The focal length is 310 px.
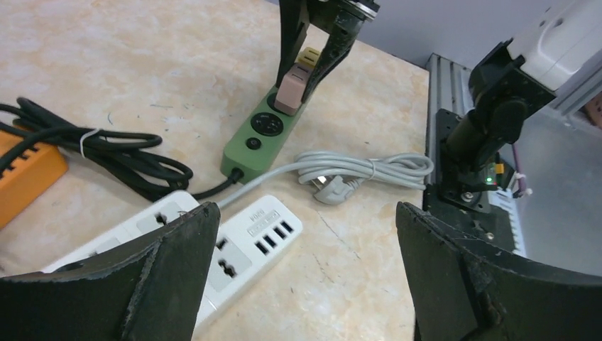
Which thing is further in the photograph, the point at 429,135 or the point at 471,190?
the point at 429,135

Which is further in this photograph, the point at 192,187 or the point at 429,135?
the point at 429,135

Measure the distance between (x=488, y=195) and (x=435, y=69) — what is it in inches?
12.27

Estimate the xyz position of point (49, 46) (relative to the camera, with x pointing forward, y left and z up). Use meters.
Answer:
(0.366, 0.310, 0.149)

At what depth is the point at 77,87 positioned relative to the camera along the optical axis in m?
0.339

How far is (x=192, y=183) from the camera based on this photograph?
30.3cm

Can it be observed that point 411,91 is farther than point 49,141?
Yes

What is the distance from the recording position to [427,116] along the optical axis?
0.500m

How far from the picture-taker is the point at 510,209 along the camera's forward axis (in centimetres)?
40.7

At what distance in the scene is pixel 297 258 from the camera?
28.5cm

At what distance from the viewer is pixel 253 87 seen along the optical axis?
42.4 cm

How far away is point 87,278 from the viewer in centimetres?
6.2

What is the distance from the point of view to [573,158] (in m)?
0.542

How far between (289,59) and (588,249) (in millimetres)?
455

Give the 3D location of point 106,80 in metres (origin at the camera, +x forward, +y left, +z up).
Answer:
(0.357, 0.235, 0.106)

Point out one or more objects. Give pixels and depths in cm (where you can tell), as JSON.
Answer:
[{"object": "white power strip", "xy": [238, 241], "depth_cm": 24.3}, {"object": "black cord", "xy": [106, 153]}, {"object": "pink plug", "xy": [289, 92], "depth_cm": 33.4}]

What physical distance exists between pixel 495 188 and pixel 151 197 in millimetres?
415

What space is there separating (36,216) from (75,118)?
11.5 cm
